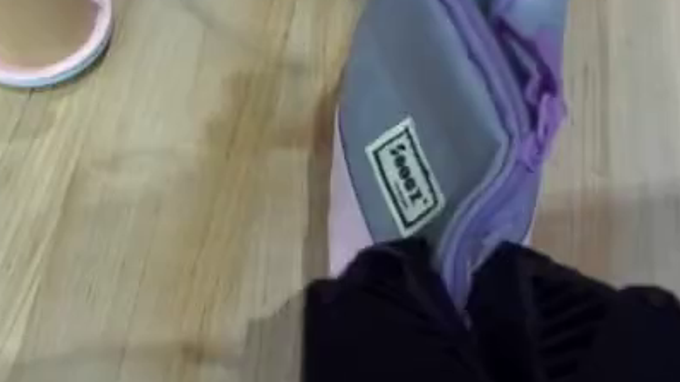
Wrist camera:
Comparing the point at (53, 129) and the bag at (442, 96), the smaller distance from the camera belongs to the bag at (442, 96).
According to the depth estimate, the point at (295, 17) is 35.0 centimeters from the camera.
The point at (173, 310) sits 28.2 centimeters from the camera.
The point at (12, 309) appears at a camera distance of 27.2 centimeters.
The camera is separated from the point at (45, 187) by 29.4 centimeters.
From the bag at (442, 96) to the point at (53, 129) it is 20.5 centimeters.
